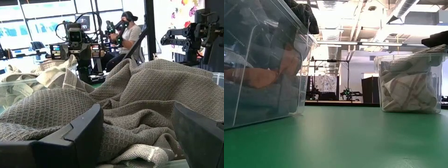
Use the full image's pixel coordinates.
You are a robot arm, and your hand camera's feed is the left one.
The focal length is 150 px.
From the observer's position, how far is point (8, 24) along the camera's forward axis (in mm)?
3887

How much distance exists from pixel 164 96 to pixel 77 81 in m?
0.136

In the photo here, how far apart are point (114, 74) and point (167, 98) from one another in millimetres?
101

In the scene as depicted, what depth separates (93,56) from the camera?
0.615 m

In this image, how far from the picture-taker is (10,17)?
3.867 metres

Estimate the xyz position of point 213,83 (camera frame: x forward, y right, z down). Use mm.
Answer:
(214, 153, -1)

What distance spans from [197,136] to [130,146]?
0.067m

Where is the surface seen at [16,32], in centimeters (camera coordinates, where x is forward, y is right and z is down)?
(395.1, -239.5, -129.2)

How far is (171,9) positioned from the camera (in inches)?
124.78

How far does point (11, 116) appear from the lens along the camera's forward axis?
5.56 inches

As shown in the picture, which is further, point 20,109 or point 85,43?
point 85,43

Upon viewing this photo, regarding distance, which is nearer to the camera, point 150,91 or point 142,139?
point 142,139

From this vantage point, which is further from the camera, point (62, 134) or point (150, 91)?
point (150, 91)

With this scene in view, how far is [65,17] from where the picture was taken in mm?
3976

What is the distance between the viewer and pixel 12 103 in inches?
19.90

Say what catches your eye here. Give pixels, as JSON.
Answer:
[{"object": "table", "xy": [96, 85]}]

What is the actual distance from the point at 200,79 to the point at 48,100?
0.209 m

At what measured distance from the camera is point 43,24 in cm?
396.9
